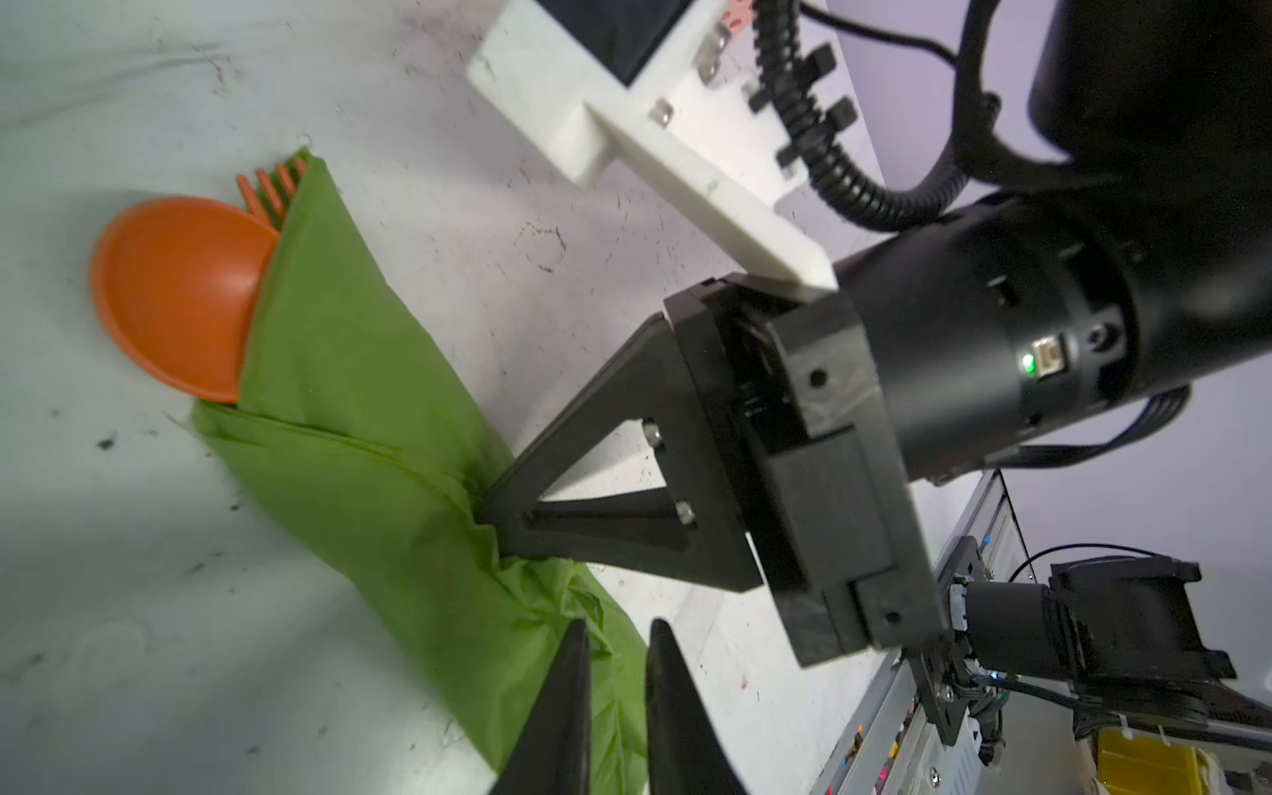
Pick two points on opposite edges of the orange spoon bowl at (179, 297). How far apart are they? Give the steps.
True size: about 3.9 cm
Edges: (153, 376), (197, 197)
Size in the image = sqrt((197 - 153)^2 + (376 - 197)^2) = 184 px
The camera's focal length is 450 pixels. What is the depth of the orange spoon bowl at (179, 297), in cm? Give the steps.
Depth = focal length * true size / size in the image = 450 * 3.9 / 184 = 9.5 cm
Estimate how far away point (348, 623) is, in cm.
11.9
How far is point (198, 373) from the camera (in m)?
0.103
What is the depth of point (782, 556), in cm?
9.4
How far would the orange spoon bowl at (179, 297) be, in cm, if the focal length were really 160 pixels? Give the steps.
Depth = focal length * true size / size in the image = 160 * 3.9 / 184 = 3.4 cm
